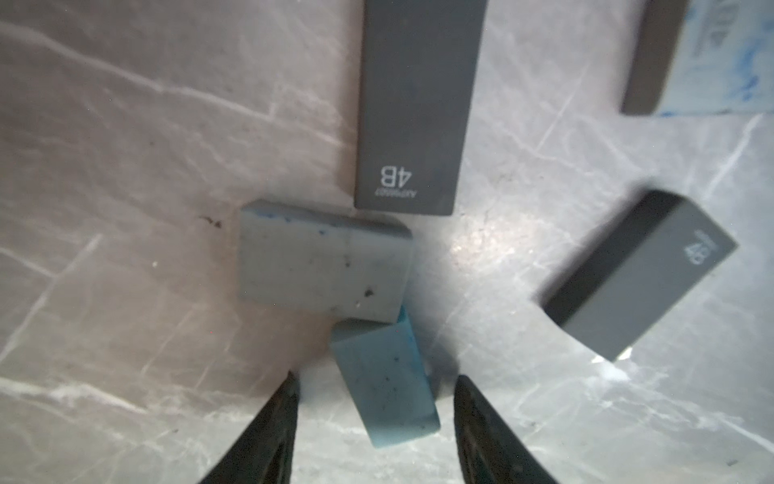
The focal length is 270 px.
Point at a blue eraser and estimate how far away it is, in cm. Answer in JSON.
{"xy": [385, 389], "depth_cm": 8.6}
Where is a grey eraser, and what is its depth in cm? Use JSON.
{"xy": [322, 263], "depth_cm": 7.0}
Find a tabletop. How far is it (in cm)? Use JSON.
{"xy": [126, 126], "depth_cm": 6.7}
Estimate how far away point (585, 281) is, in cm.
8.1
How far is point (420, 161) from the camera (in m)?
0.063
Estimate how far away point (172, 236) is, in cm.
7.7
